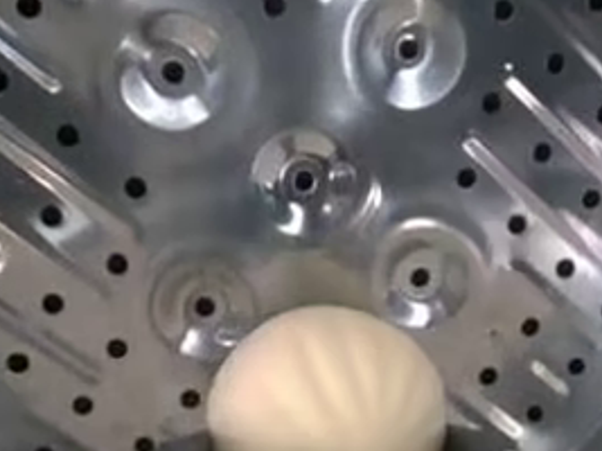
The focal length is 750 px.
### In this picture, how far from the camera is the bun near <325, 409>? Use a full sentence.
The depth of the bun near <325, 409> is 22.3 cm.

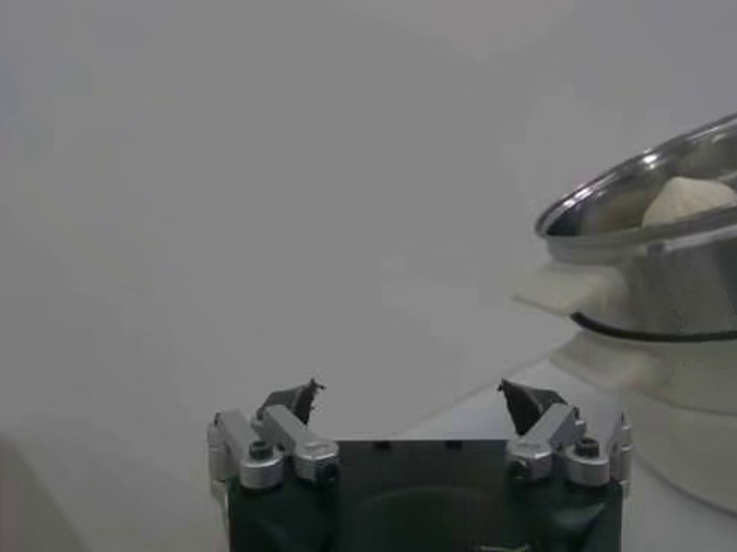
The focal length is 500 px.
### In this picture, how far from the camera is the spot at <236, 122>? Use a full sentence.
The depth of the spot at <236, 122> is 59.5 cm.

